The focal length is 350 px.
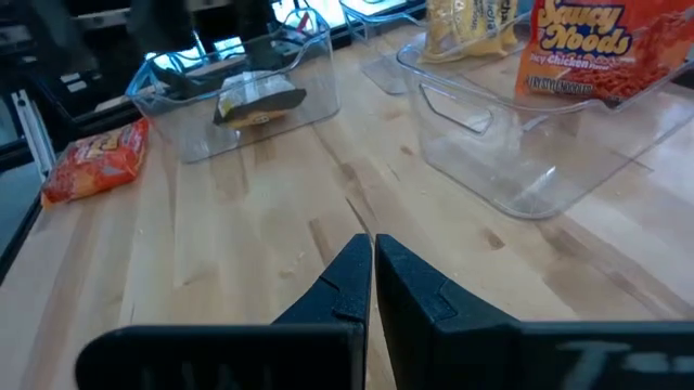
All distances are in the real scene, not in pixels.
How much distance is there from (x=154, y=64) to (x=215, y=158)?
14.3 cm

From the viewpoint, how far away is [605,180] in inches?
11.57

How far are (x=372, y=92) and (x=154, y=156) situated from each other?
330mm

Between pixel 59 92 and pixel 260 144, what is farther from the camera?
pixel 59 92

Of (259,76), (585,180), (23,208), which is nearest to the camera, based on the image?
(585,180)

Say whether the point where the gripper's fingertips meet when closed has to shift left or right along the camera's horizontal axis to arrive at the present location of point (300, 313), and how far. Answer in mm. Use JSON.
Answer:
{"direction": "left", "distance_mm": 18}

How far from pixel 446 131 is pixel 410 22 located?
0.385m

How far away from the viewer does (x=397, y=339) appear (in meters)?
0.081

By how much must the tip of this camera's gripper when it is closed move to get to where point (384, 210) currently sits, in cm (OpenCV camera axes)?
(2.5, -0.4, 21.7)

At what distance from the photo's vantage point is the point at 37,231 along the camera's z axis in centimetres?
43.1

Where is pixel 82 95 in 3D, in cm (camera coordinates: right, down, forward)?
(-46.6, -17.6, 61.9)

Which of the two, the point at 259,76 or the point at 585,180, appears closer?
the point at 585,180

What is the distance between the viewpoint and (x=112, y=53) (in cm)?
27.6

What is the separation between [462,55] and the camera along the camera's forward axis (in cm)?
50.9

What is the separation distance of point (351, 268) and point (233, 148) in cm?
43.2

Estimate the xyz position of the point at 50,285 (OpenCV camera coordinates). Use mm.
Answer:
(-296, 91, 350)

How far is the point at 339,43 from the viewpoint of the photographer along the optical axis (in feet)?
2.206

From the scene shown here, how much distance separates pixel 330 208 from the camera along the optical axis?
0.346m

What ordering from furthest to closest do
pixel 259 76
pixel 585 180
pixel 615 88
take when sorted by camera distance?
pixel 259 76
pixel 615 88
pixel 585 180

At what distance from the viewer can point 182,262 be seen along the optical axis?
334 millimetres

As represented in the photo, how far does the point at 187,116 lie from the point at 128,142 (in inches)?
5.12

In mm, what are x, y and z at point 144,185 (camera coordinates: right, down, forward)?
(-262, -12, 457)

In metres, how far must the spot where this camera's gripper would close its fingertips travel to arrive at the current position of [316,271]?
0.192

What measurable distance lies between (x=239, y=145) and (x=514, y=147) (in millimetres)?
342

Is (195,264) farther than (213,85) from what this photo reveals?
No

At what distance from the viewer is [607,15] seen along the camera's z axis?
318 mm

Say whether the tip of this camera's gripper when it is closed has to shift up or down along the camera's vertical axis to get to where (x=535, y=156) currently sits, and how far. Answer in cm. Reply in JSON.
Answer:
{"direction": "up", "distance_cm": 5.4}
